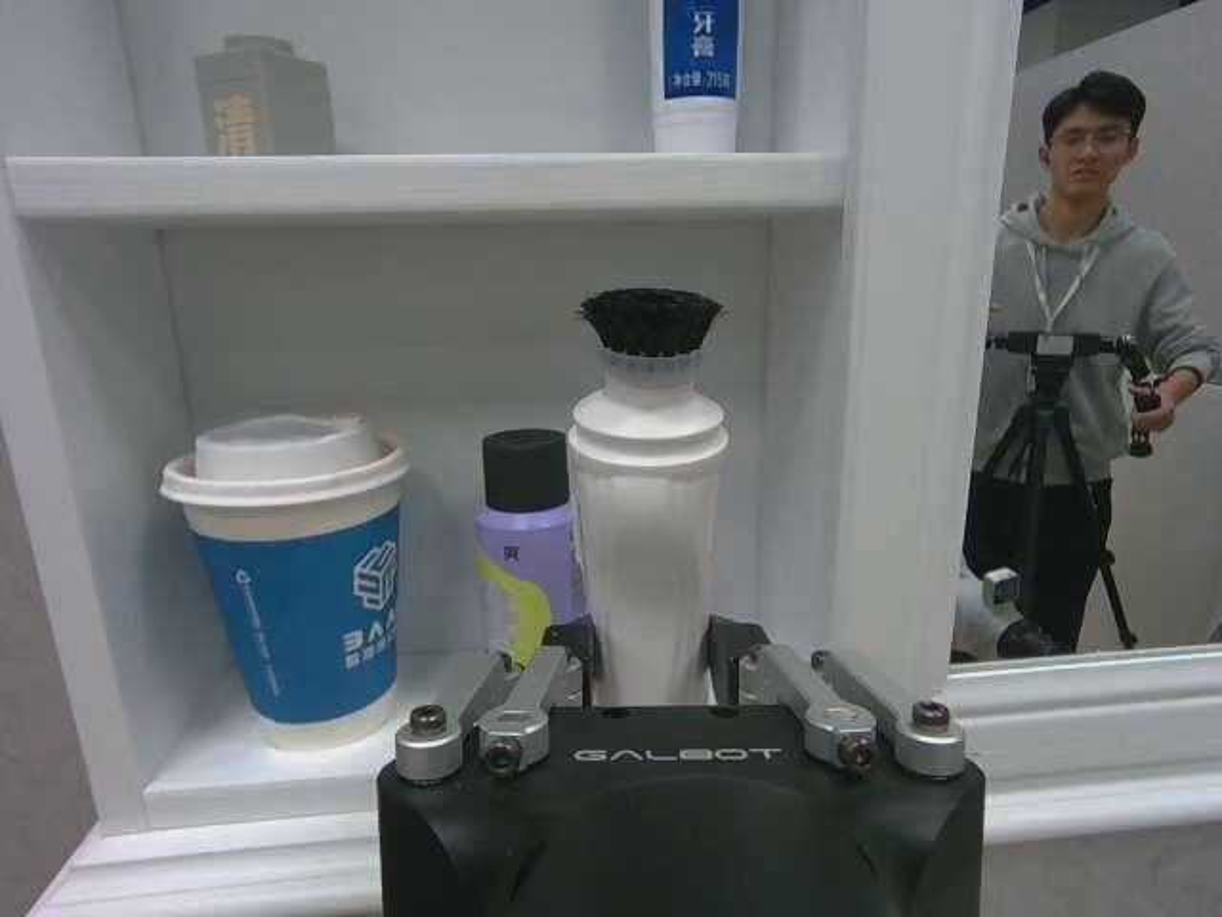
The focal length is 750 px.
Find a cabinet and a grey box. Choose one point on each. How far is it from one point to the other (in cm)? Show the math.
Cabinet: pixel (419, 184), depth ≈ 23.9 cm
Grey box: pixel (266, 94), depth ≈ 26.1 cm
Gap across the image ≈ 7.2 cm
Depth gap = 26.1 − 23.9 = 2.2 cm
Total distance = √(gap across the image² + depth gap²) = √(7.2² + 2.2²) = 7.5 cm
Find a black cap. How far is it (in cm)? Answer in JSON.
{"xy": [526, 470], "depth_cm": 29.5}
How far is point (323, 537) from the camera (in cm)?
27.3
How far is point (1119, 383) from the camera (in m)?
1.695
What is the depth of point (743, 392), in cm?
36.4
